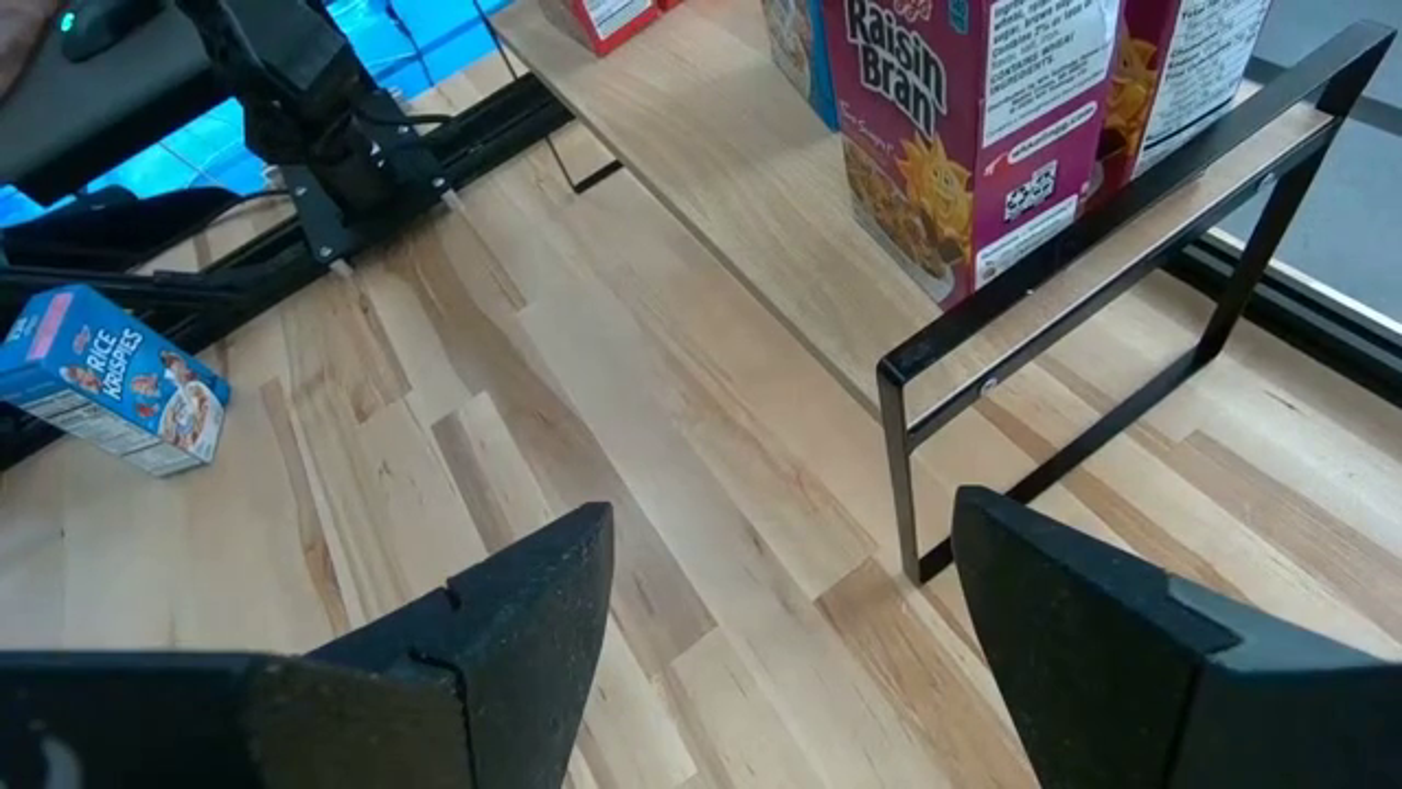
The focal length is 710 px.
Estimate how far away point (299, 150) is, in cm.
51.6
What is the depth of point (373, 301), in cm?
56.5
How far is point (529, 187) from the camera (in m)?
0.596
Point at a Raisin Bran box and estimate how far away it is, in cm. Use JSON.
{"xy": [971, 77], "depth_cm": 15.9}
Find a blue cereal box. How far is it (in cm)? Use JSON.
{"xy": [99, 375], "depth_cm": 43.2}
